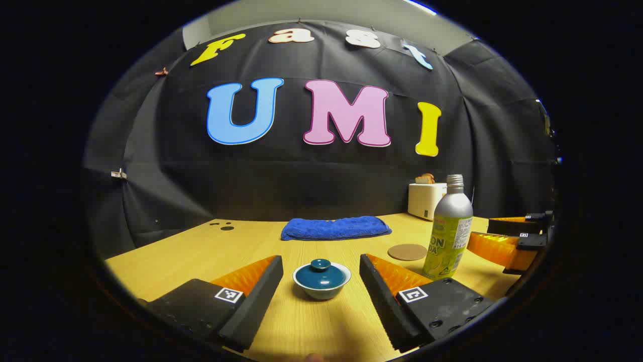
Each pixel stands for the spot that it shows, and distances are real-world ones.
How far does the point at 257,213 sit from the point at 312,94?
601mm

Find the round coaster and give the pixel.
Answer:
(407, 252)

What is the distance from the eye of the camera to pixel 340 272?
186 mm

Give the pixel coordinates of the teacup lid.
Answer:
(321, 274)

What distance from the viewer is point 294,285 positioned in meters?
0.217

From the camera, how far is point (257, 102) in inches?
20.33

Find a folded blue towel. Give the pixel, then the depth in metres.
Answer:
(335, 227), 0.510 metres

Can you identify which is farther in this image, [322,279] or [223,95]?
[223,95]

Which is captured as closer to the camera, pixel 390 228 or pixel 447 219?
pixel 447 219

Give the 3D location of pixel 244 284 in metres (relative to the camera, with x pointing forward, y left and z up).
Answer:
(0.081, 0.050, -0.076)

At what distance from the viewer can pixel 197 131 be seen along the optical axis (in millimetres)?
500

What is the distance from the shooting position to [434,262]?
0.153m

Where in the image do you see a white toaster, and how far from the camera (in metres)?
(426, 199), 0.537 metres

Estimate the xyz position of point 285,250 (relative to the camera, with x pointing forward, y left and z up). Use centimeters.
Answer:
(38.0, 8.8, -19.1)

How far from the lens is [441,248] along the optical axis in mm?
146

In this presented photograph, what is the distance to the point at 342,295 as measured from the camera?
0.185 metres

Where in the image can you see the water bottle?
(448,228)

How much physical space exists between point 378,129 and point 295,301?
674mm

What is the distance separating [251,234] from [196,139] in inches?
19.70

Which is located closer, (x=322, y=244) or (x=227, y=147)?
(x=322, y=244)

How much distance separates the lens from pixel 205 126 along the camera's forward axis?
0.501 metres

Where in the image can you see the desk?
(176, 256)

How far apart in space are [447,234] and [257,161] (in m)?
0.614
